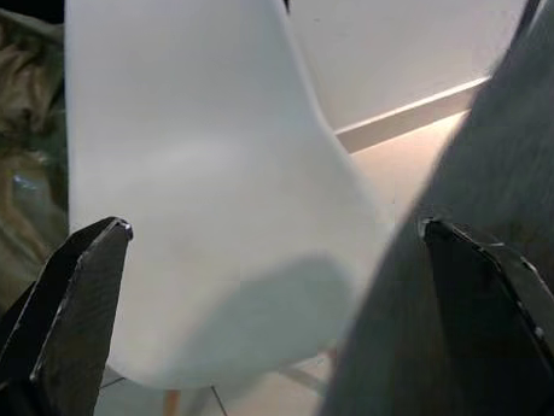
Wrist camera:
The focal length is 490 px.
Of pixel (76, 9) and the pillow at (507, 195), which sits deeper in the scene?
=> Pixel (76, 9) is the farther one.
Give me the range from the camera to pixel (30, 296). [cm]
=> Its depth is about 7.2 cm.
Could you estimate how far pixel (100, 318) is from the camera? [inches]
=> About 3.5 in.
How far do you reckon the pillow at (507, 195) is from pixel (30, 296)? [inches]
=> Straight line: 3.9 in.
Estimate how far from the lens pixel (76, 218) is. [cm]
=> It's roughly 64.1 cm from the lens.
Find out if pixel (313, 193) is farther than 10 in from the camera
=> yes
